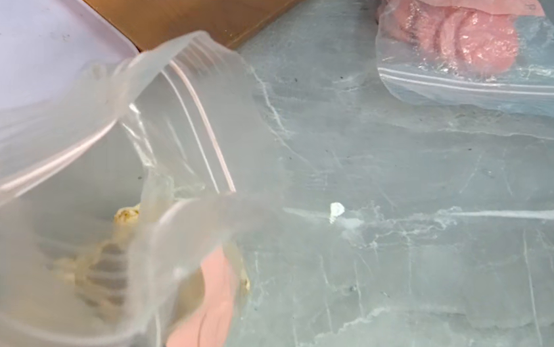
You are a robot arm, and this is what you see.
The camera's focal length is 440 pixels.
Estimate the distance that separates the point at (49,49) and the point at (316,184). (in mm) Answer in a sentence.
The distance of the point at (49,49) from the point at (316,184) is about 179 millimeters.

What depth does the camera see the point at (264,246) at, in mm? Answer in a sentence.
The depth of the point at (264,246) is 234 millimeters.

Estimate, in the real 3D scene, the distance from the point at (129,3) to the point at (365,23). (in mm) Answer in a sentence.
A straight line from the point at (129,3) to the point at (365,23) would be 179 millimeters long.

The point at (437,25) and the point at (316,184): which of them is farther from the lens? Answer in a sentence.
Between the point at (316,184) and the point at (437,25), the one that lies farther from the camera is the point at (437,25).

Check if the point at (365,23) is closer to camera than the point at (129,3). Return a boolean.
false

